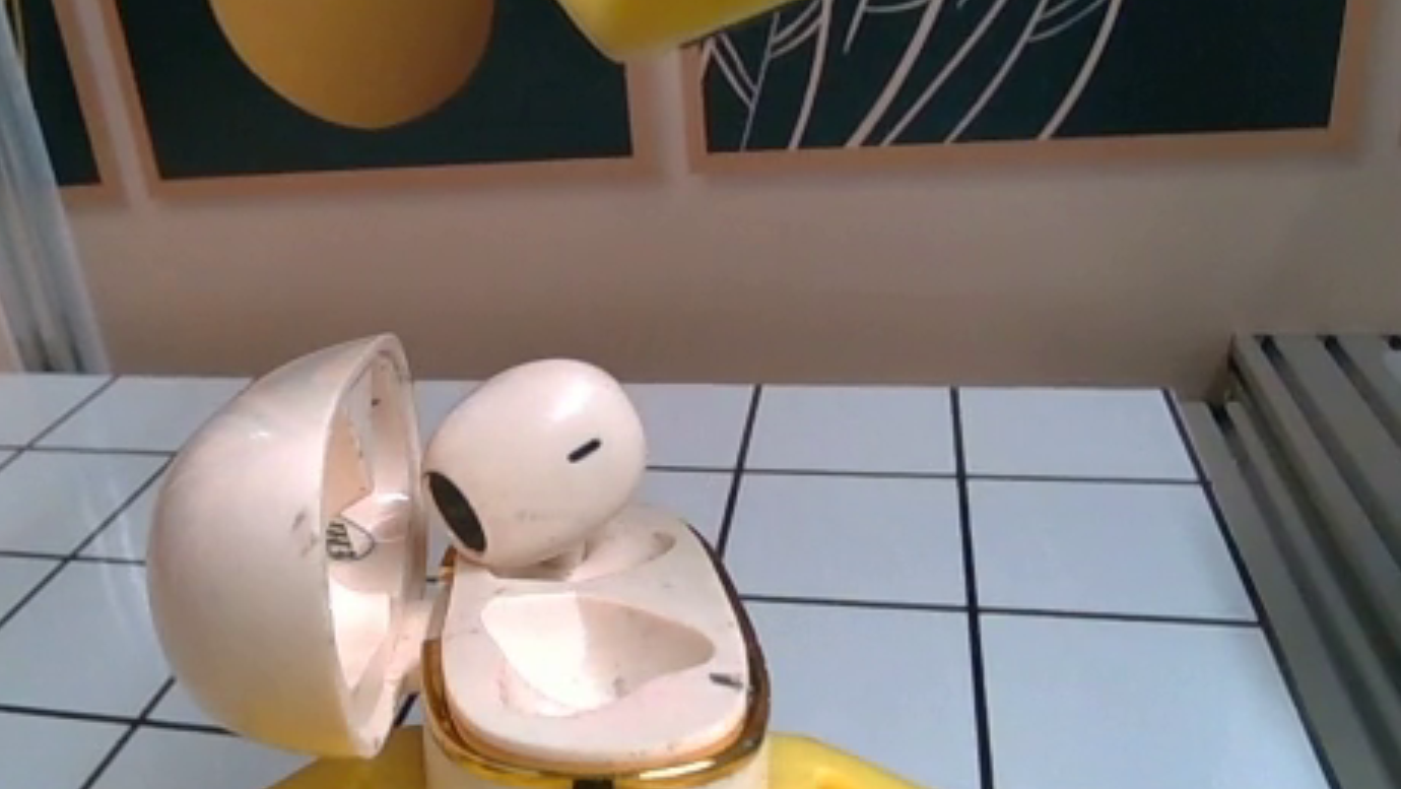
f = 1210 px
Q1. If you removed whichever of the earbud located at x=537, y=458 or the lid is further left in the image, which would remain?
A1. the earbud

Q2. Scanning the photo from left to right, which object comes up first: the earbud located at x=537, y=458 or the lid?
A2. the lid

